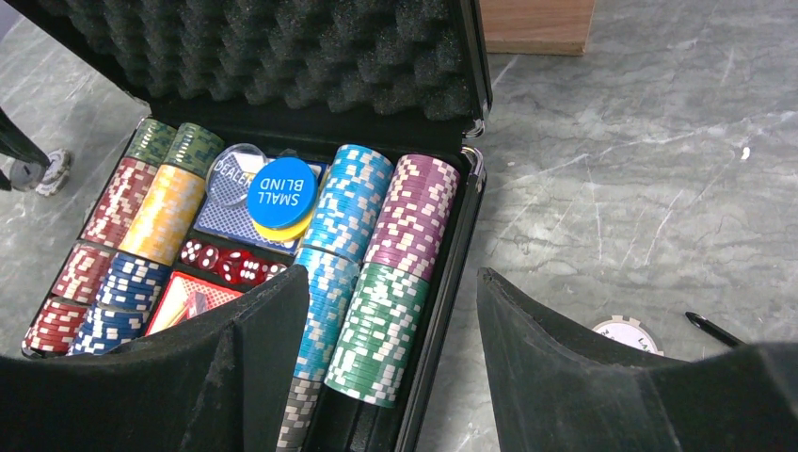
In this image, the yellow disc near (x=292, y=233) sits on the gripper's left.
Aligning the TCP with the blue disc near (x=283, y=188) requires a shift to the left.
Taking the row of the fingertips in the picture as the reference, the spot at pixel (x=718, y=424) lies below it.
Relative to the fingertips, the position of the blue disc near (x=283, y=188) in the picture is higher.
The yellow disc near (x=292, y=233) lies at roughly 26.0 cm from the camera.
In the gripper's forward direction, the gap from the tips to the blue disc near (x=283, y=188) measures 10.7 cm.
